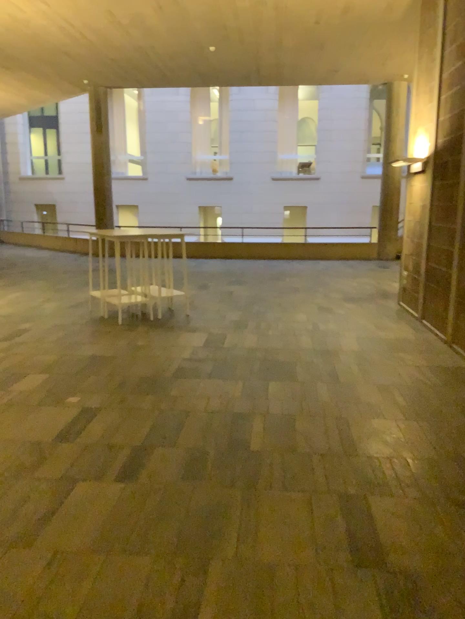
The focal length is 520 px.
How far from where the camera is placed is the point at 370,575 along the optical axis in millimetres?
2215

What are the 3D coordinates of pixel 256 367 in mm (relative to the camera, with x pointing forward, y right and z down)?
(4969, 242, 623)

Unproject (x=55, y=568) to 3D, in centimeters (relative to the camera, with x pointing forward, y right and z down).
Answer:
(225, -76, 116)

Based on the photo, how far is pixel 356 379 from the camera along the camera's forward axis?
4637 millimetres

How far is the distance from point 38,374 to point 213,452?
215 cm

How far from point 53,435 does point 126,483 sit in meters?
0.86

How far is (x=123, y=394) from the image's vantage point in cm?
427

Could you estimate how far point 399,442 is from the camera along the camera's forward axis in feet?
11.3

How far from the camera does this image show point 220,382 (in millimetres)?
4578

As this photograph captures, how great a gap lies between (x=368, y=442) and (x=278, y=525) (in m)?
1.12

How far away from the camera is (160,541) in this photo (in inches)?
95.8

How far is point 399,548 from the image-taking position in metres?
2.39

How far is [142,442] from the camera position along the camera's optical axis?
11.2ft

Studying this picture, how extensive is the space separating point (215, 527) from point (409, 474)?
1244mm

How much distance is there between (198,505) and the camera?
2.72m

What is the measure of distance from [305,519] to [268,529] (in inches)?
8.1

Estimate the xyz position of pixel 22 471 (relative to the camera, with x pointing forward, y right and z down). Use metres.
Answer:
(3.06, -1.24, 1.00)
